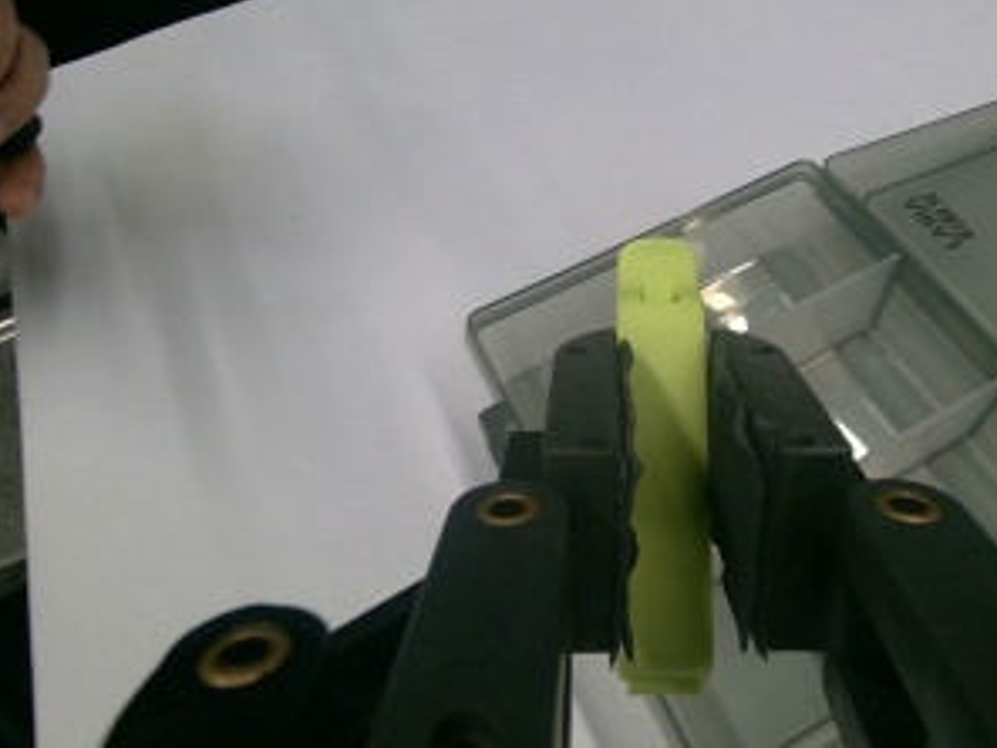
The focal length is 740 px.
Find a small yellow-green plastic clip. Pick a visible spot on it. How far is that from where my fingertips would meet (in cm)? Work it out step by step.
Where the fingertips would meet: at (656, 386), depth: about 11.2 cm
Small yellow-green plastic clip: at (661, 325), depth: about 9.7 cm
Forward = object depth - fingertip depth = 9.7 - 11.2 = -1.5 cm
Right of the fingertips: about 0.0 cm
Down from the fingertips: about -0.9 cm
Distance = sqrt(forward^2 + right^2 + down^2) = sqrt((-1.5)^2 + 0.0^2 + (-0.9)^2) = 1.7 cm
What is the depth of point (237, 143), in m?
0.345
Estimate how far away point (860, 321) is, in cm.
24.8
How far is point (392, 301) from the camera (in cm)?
28.8
